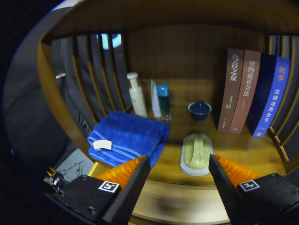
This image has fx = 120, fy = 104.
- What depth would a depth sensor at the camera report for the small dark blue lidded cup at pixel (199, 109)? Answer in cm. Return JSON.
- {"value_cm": 34.9}
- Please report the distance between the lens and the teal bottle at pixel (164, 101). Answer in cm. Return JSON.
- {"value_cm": 36.5}
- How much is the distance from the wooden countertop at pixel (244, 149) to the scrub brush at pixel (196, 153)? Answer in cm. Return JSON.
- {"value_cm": 14.7}
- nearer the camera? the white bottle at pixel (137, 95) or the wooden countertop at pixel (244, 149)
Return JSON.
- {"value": "wooden countertop"}
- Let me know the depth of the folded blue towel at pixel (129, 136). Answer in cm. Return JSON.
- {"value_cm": 27.8}
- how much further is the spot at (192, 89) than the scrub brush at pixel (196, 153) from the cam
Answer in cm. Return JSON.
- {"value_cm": 20.0}
